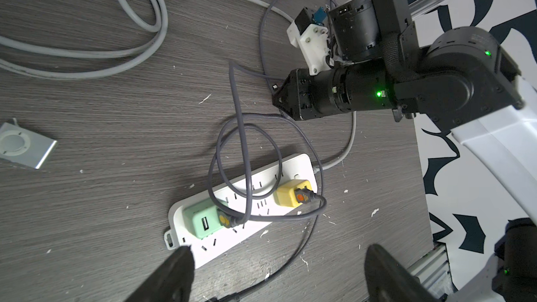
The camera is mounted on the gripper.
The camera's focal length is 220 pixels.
In pixel coordinates, is x of the power strip located at x=295, y=163 minus x of the green cube located at x=201, y=223 positive or negative?
=> Positive.
Were the photo printed and hung upside down on a wall, which of the green cube located at x=201, y=223 or the power strip located at x=295, y=163 would be seen nearer the floor?
=> The power strip.
To make the green cube located at x=201, y=223 as far from the camera as the power strip located at x=295, y=163, which way would the green cube located at x=201, y=223 need to move, toward the camera or away from the camera?
=> Away from the camera.
Is it correct to say that the green cube located at x=201, y=223 sits nearer to the camera than the power strip located at x=295, y=163?
=> Yes.
To set a block down between the green cube located at x=201, y=223 and the yellow cube located at x=290, y=198 in the image, which side of the yellow cube located at x=290, y=198 should it go on, right or left?
=> Left.
